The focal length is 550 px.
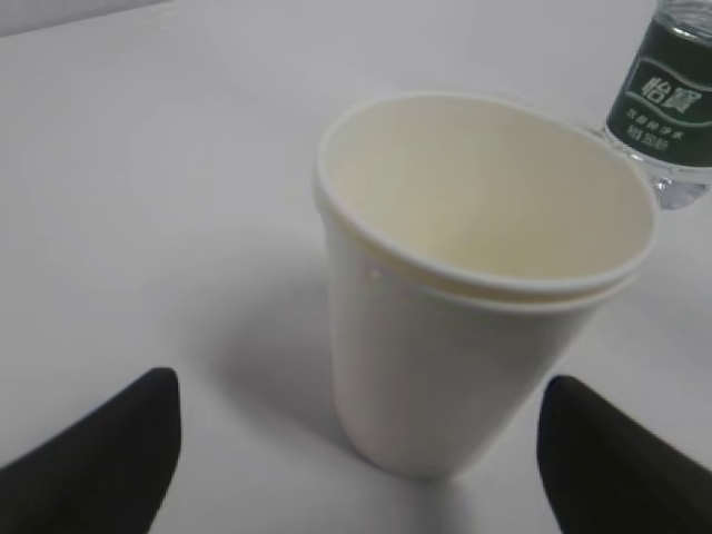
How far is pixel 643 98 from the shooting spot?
0.25 m

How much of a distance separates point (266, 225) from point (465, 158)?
10.7 cm

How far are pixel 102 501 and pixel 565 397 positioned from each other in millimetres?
74

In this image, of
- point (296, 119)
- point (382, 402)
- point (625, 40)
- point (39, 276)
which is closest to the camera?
point (382, 402)

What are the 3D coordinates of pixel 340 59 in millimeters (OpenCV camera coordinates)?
(-10, -127, 369)

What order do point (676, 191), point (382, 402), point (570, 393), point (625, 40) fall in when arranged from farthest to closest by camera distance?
1. point (625, 40)
2. point (676, 191)
3. point (382, 402)
4. point (570, 393)

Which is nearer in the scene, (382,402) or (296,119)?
(382,402)

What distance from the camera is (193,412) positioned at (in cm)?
16.2

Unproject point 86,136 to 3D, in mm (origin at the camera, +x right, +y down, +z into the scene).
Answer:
(-132, -55, 270)

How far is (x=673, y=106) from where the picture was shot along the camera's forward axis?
0.781 feet

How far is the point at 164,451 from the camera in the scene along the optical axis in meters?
0.10

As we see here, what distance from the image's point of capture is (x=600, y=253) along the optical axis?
132mm

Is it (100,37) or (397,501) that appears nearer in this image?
(397,501)

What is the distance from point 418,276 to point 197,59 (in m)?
0.30

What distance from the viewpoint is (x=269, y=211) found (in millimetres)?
237

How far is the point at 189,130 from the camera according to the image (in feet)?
0.92

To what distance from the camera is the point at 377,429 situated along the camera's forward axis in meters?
0.14

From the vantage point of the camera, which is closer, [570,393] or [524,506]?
[570,393]

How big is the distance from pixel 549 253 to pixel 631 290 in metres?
0.10

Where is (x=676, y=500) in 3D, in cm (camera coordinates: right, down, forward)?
(4.0, 3.1, 6.9)

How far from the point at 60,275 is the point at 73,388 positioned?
0.05 m

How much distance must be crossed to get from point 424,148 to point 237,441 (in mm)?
97

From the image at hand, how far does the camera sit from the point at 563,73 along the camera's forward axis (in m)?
0.38
